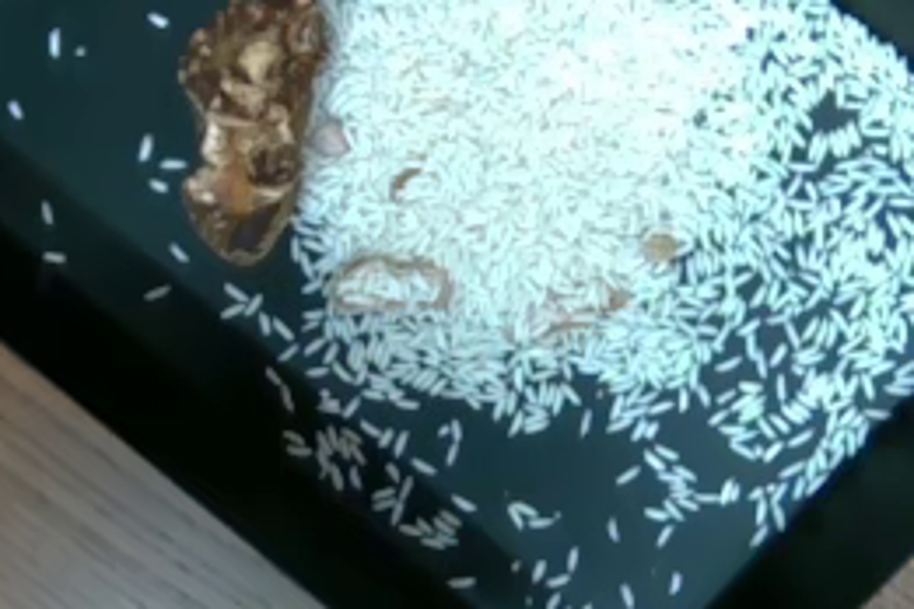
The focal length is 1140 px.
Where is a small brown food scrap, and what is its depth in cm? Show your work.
Position in the image: (257, 50)
Opposite edges: (196, 112), (306, 134)
Span in pixels = sqrt((306 - 196)**2 + (134 - 112)**2) = 112 px
Physical span ~ 2.6 cm
Depth = focal length * physical span / span in pixels = 1140 * 2.6 / 112 = 26.5 cm
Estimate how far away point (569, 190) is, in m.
0.272
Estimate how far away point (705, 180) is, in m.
0.266
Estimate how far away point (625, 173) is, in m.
0.269
